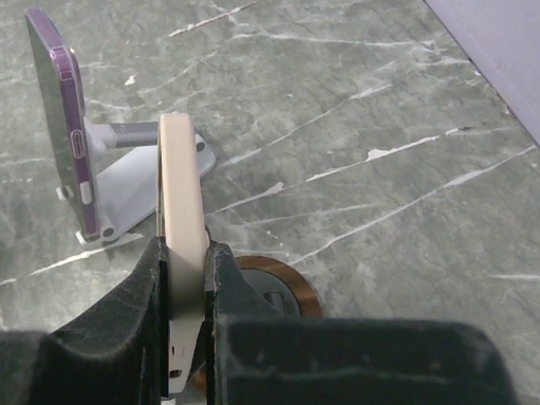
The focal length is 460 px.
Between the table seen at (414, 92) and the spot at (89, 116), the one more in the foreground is the table seen at (414, 92).
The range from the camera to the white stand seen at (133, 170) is 37.2 centimeters.
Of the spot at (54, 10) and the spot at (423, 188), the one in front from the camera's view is the spot at (423, 188).
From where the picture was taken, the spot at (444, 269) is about 28.2 centimeters away.
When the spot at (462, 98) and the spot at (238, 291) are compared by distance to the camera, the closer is the spot at (238, 291).
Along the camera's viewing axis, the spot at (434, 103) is 34.2 centimeters out.
